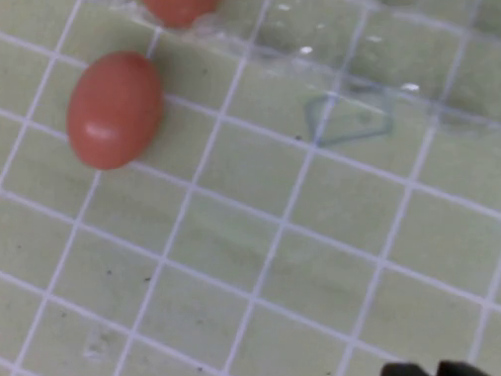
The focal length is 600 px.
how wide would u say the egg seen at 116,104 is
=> Approximately 44 mm
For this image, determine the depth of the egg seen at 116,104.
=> Approximately 273 mm
